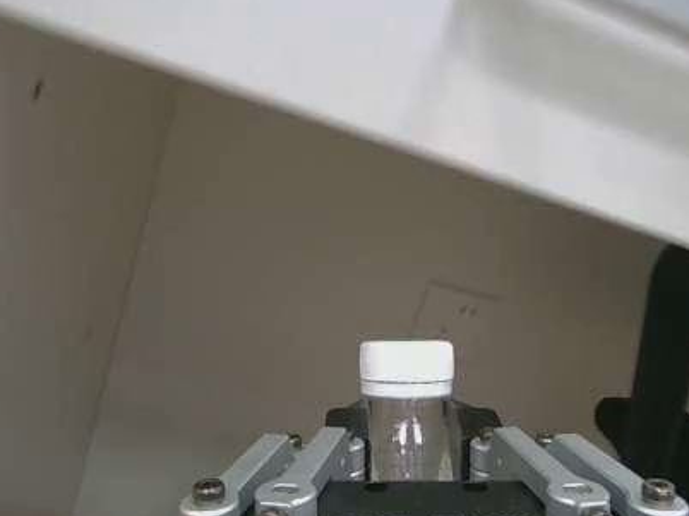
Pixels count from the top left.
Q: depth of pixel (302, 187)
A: In camera coordinates, pixel (302, 187) has a depth of 0.669 m.
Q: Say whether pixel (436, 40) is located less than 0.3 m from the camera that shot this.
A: Yep
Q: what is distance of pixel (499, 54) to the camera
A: In camera coordinates, pixel (499, 54) has a depth of 0.209 m.
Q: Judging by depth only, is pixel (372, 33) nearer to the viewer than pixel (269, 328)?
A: Yep
